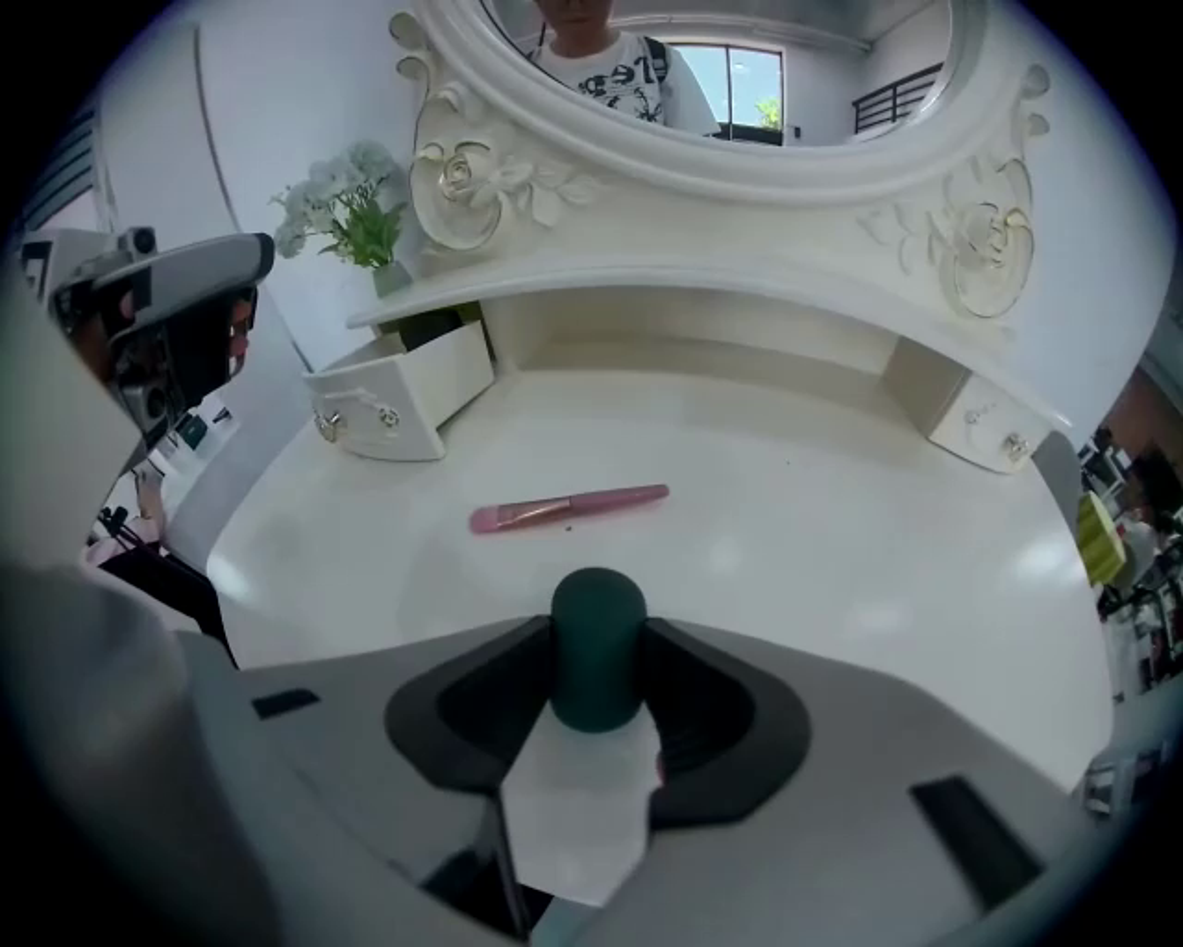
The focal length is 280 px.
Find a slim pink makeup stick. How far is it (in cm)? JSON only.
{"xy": [536, 511], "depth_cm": 14.2}
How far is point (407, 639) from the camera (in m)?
0.107
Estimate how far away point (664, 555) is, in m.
0.126
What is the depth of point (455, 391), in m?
0.198
